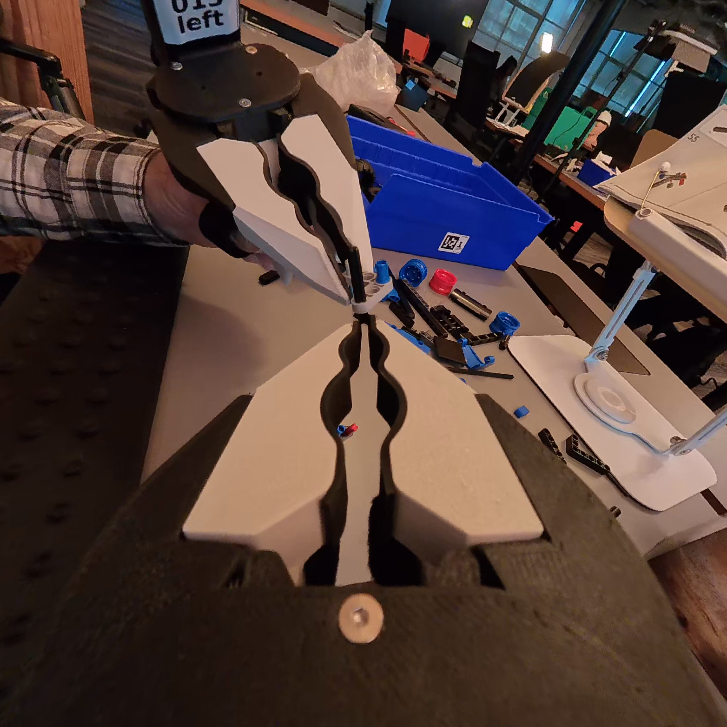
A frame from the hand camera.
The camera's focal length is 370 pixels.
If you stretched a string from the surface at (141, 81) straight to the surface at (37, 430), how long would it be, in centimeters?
Around 364 cm

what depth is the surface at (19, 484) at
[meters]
Around 0.17 m

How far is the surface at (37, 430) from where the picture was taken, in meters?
Around 0.19 m

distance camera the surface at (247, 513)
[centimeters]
Around 7 cm

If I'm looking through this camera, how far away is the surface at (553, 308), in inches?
Around 23 in

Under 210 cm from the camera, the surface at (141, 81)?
No

